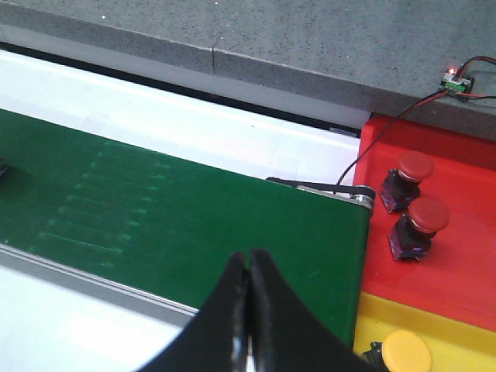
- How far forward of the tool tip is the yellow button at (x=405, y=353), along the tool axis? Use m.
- 0.130 m
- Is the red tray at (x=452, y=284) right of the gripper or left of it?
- Right
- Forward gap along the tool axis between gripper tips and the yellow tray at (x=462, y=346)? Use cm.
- 18.8 cm
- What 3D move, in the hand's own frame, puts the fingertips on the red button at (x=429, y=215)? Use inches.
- Right 6.8 in, down 3.7 in and forward 9.3 in
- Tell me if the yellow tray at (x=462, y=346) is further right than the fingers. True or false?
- True
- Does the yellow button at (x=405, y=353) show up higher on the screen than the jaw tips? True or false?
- False
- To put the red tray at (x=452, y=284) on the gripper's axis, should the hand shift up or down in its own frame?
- Down
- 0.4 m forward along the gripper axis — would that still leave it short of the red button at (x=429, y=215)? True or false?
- False
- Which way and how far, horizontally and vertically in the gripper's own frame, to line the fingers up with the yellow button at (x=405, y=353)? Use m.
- Right 0.118 m and down 0.157 m
